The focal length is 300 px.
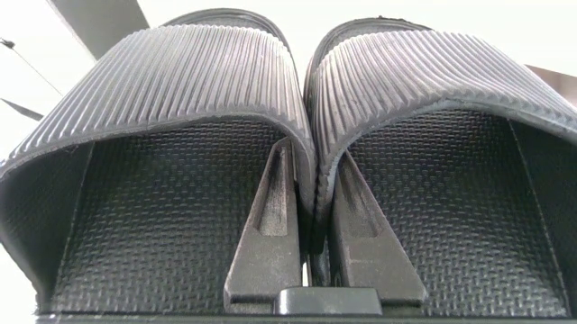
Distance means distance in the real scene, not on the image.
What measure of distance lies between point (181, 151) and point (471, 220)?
13.0 centimetres

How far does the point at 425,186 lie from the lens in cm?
12.9

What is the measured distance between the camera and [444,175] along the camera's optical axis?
0.13m

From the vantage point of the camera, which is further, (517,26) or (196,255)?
(517,26)

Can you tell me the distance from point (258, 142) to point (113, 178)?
0.07 m

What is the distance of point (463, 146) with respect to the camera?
134 millimetres

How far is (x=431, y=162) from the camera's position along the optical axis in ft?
0.43

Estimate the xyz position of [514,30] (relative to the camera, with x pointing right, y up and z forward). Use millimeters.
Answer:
(223, 128, 282)

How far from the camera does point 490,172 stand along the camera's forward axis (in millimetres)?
130

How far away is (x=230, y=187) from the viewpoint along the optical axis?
126mm

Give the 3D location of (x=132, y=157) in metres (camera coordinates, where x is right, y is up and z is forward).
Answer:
(-0.069, 0.001, 0.130)

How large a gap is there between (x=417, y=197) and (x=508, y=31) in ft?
0.86

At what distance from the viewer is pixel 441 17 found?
29.2 centimetres

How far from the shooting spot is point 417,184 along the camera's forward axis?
0.13m

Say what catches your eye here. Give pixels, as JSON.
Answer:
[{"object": "black slippers", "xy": [180, 117]}]

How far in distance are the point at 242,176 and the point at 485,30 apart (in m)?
0.30

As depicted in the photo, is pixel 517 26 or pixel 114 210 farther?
pixel 517 26
